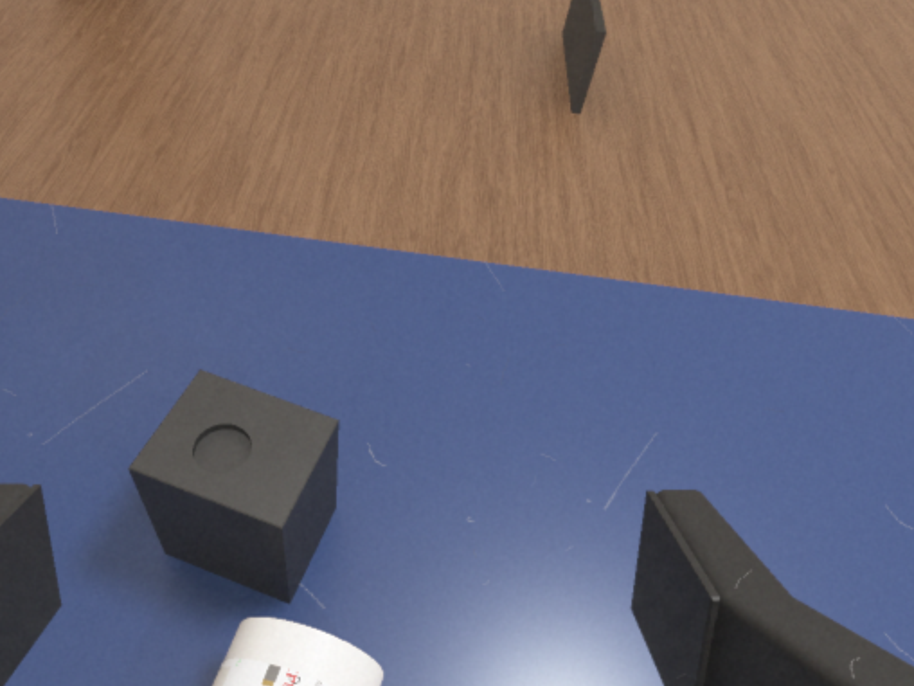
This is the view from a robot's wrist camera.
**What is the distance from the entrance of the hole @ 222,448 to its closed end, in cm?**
approximately 0.4 cm

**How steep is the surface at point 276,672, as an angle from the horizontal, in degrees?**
approximately 11 degrees

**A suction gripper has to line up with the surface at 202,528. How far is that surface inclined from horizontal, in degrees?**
approximately 90 degrees

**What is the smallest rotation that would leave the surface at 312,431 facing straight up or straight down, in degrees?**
approximately 0 degrees

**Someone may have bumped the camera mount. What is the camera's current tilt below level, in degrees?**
approximately 50 degrees

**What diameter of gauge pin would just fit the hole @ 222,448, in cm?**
approximately 2.2 cm

